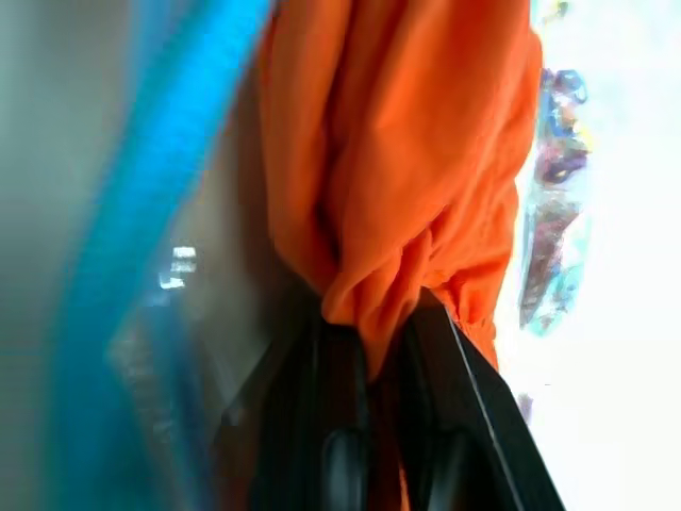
- What's the z-distance of point <427, 143> from the camera?
1: 64 millimetres 2: 41 millimetres 3: 26 millimetres
- 1
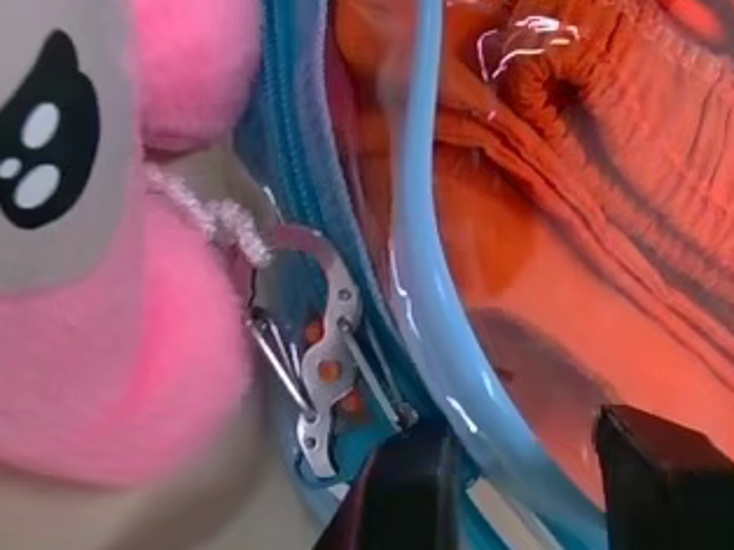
- What's the z-distance of point <192, 190> from the camera?
1: 208 millimetres 2: 120 millimetres 3: 69 millimetres 4: 361 millimetres
- 2
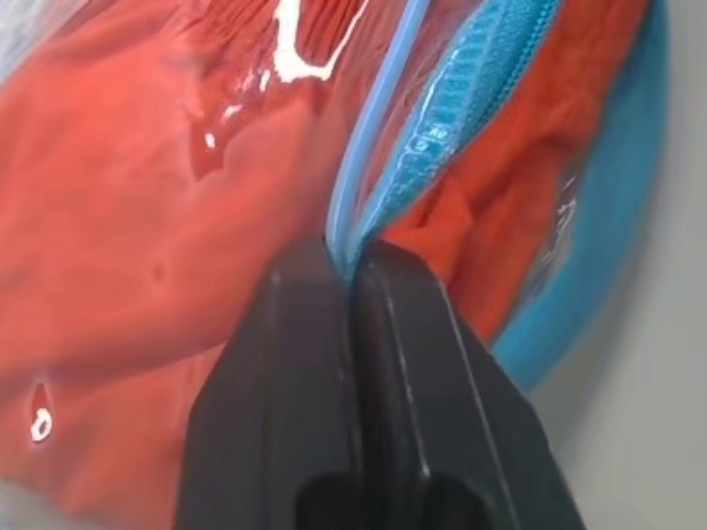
- What's the z-distance of point <303, 385> from the camera?
1: 92 millimetres 2: 62 millimetres
- 2
